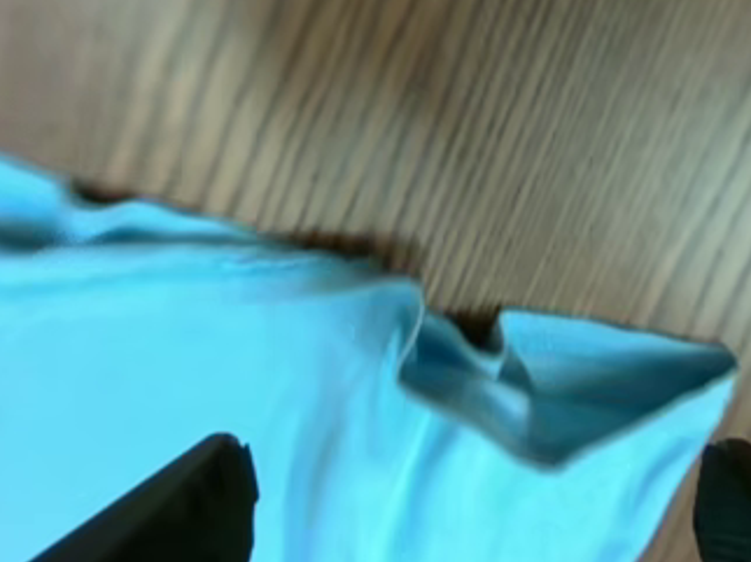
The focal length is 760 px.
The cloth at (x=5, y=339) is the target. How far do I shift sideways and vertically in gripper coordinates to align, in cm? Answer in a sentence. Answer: In the gripper frame, pointing the fingers straight at the cloth at (x=5, y=339) calls for a shift of 13.5 cm left and 5.5 cm down.
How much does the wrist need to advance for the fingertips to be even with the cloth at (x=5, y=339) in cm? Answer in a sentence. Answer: The approach-axis offset between the TCP and the cloth at (x=5, y=339) is 10.7 cm.
